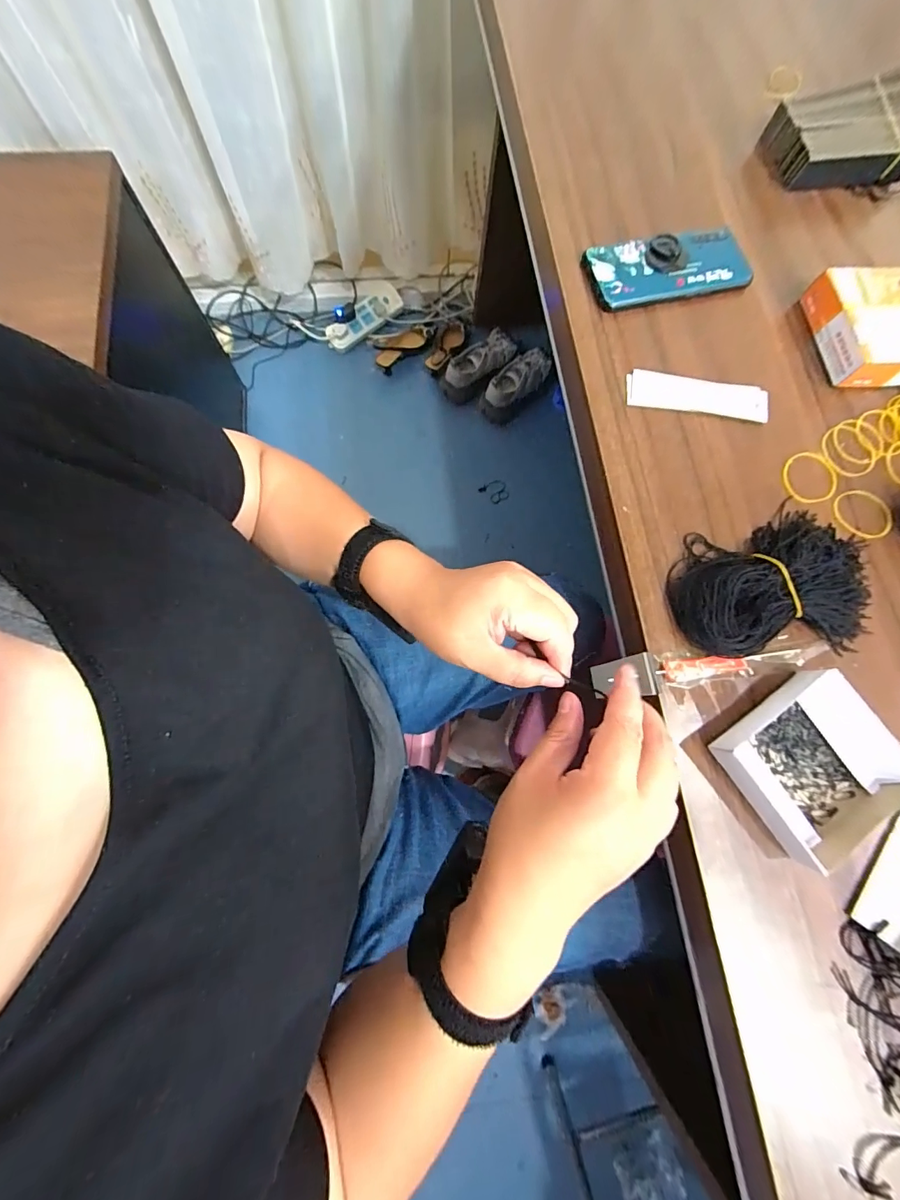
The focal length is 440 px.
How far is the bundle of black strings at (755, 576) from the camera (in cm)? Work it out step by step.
Edges: (665, 585), (868, 585)
Actual size across the line of sight ≈ 16.2 cm
Size in pixels = 868 - 665 = 203 px
Distance = focal length · actual size / size in pixels = 440 · 16.2 / 203 = 35.1 cm
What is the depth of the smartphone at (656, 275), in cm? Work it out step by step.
Edges: (588, 282), (744, 254)
Actual size across the line of sight ≈ 15.7 cm
Size in pixels = √((744 - 588)² + (282 - 254)²) = 158 px
Distance = focal length · actual size / size in pixels = 440 · 15.7 / 158 = 43.7 cm
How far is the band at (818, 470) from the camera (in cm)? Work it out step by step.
Edges: (781, 478), (838, 478)
Actual size across the line of sight ≈ 5.2 cm
Size in pixels = 838 - 781 = 57 px
Distance = focal length · actual size / size in pixels = 440 · 5.2 / 57 = 40.1 cm
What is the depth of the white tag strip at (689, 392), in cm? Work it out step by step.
Edges: (625, 386), (768, 406)
Actual size across the line of sight ≈ 13.3 cm
Size in pixels = √((768 - 625)² + (406 - 386)²) = 144 px
Distance = focal length · actual size / size in pixels = 440 · 13.3 / 144 = 40.6 cm
